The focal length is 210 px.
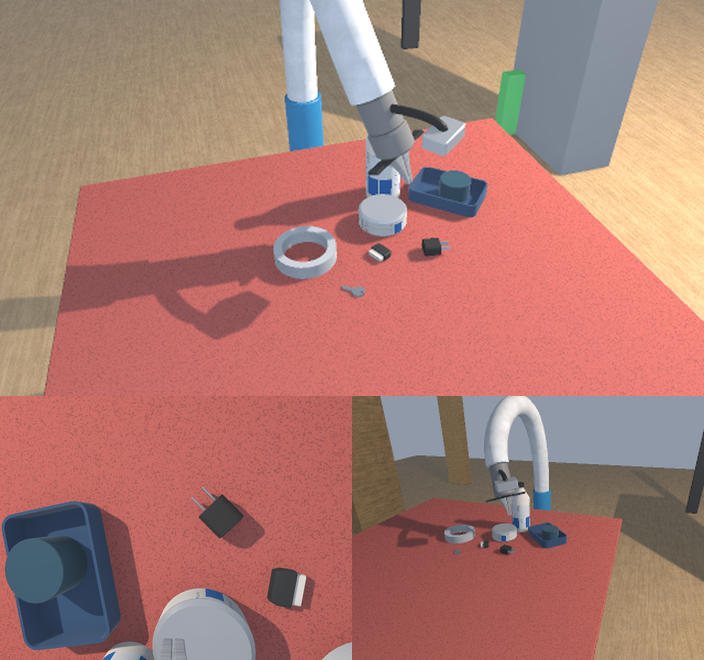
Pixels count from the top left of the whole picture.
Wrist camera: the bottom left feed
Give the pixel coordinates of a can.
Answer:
(205, 627)

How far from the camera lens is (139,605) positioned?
21.1cm

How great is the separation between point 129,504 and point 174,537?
5.5 cm

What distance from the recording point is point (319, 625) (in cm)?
19.0

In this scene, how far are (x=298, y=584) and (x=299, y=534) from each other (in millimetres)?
44

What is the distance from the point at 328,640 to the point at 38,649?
0.883 feet

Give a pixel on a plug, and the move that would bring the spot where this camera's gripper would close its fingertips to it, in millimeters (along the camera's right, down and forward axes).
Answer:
[219, 515], offset (38, -70, 68)

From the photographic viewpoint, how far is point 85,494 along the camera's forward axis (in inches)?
8.44

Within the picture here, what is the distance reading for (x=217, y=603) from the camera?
16.9 centimetres

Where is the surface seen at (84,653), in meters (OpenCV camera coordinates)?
(-0.097, 0.132, 0.221)

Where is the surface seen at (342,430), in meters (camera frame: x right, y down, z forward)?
(0.144, -0.084, 0.182)

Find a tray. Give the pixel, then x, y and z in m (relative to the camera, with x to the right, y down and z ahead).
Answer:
(83, 600), at (-0.096, 0.075, 0.216)

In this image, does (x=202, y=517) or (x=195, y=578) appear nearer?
(x=202, y=517)

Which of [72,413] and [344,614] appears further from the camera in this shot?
[72,413]

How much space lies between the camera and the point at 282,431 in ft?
0.62

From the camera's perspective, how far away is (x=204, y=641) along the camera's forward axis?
0.17 metres

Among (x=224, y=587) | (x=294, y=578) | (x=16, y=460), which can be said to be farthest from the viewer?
(x=16, y=460)

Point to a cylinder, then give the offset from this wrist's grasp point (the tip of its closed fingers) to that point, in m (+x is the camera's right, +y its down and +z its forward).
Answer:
[45,568], offset (-0.110, -0.025, 0.070)

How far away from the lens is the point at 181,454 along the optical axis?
200 millimetres

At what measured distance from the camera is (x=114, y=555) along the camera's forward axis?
0.21 m

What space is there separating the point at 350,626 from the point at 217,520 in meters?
0.15
